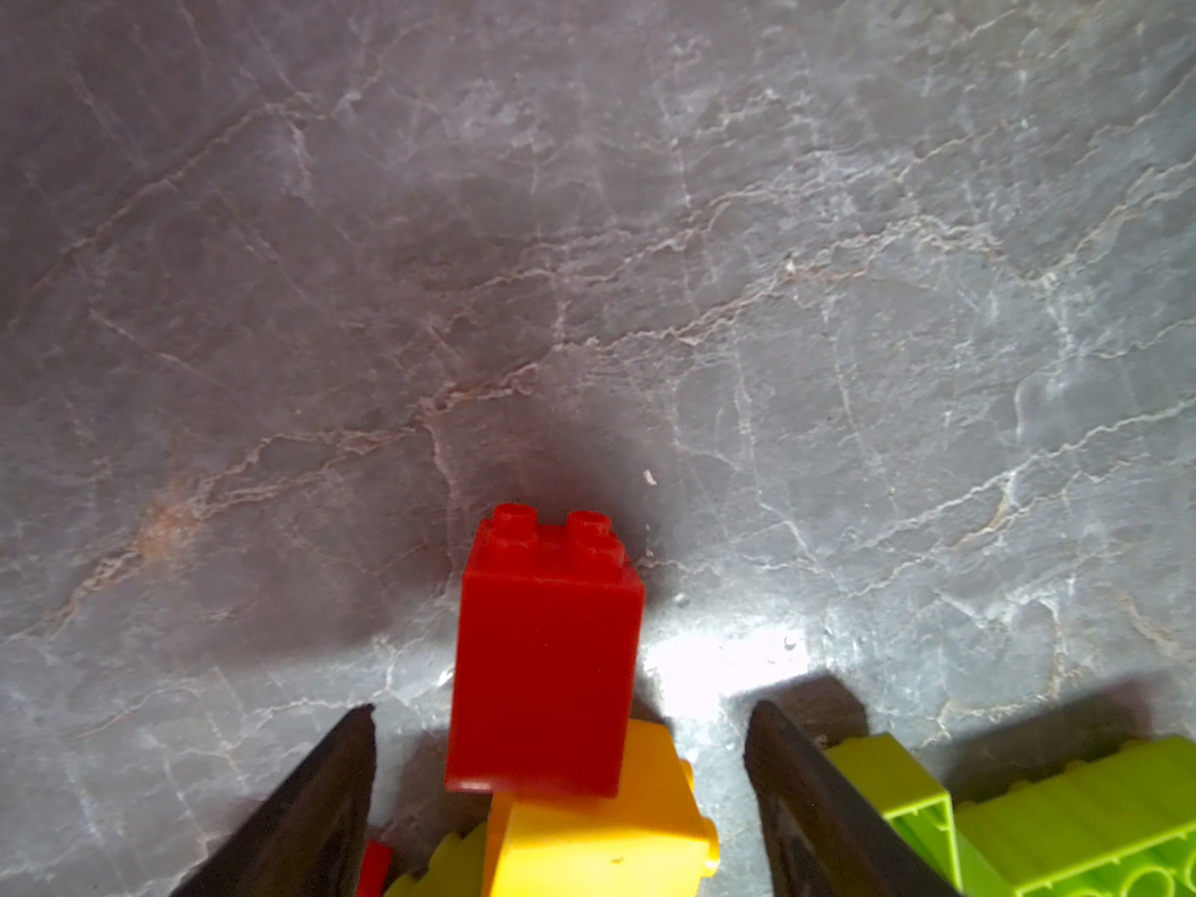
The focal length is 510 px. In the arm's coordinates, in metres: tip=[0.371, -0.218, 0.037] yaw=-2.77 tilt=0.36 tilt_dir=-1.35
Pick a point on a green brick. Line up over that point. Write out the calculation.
Green brick: at (1123, 823)
Spot straight below the gripper: (557, 737)
Offset right in the image ≈ 0.133 m
Offset up in the image ≈ -0.036 m
Image right, in the arm's axes = (cos(yaw), sin(yaw)) = (cos(-2.77), sin(-2.77)) = (-0.932, -0.363)
Image up, in the arm's axes = (-sin(yaw), cos(yaw)) = (0.363, -0.932)
Move = offset right × image right + offset up × image up = 0.133 × (-0.932, -0.363) + (-0.036) × (0.363, -0.932) = (-0.137, -0.015) m
Goal = tip + move = (0.371, -0.218) + (-0.137, -0.015) = (0.234, -0.233) m
Length of the move = √((-0.137)² + (-0.015)²) = 0.138 m
Lined up before moving (within 0.02 m)? 0.138 ≥ 0.02, so no
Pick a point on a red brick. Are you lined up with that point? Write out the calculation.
Red brick: at (546, 660)
Spot straight below the gripper: (557, 737)
Offset right in the image ≈ -0.002 m
Offset up in the image ≈ 0.016 m
Image right, in the arm's axes = (cos(yaw), sin(yaw)) = (cos(-2.77), sin(-2.77)) = (-0.932, -0.363)
Image up, in the arm's axes = (-sin(yaw), cos(yaw)) = (0.363, -0.932)
Move = offset right × image right + offset up × image up = -0.002 × (-0.932, -0.363) + 0.016 × (0.363, -0.932) = (0.008, -0.014) m
Goal = tip + move = (0.371, -0.218) + (0.008, -0.014) = (0.379, -0.232) m
Length of the move = √(0.008² + (-0.014)²) = 0.016 m
Lined up (within 0.02 m)? 0.016 < 0.02, so yes
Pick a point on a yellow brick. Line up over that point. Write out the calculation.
Yellow brick: at (596, 839)
Spot straight below the gripper: (557, 737)
Offset right in the image ≈ 0.007 m
Offset up in the image ≈ -0.017 m
Image right, in the arm's axes = (cos(yaw), sin(yaw)) = (cos(-2.77), sin(-2.77)) = (-0.932, -0.363)
Image up, in the arm's axes = (-sin(yaw), cos(yaw)) = (0.363, -0.932)
Move = offset right × image right + offset up × image up = 0.007 × (-0.932, -0.363) + (-0.017) × (0.363, -0.932) = (-0.013, 0.013) m
Goal = tip + move = (0.371, -0.218) + (-0.013, 0.013) = (0.358, -0.205) m
Length of the move = √((-0.013)² + 0.013²) = 0.018 m
Lined up before moving (within 0.02 m)? 0.018 < 0.02, so yes
